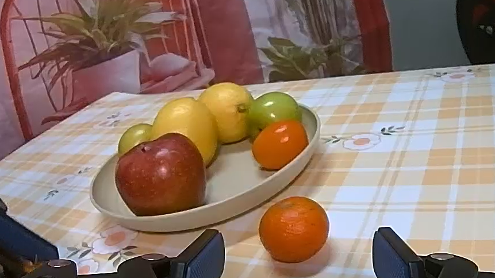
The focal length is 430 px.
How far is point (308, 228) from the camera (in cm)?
21.8
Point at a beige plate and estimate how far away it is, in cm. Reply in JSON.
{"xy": [233, 179], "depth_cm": 33.2}
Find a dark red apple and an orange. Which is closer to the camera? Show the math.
Dark red apple: pixel (160, 176), depth: about 25.4 cm
Orange: pixel (294, 226), depth: about 21.9 cm
Compare the depths: 21.9 < 25.4
Closer to the camera: orange
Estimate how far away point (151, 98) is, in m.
0.643
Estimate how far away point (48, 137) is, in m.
0.594
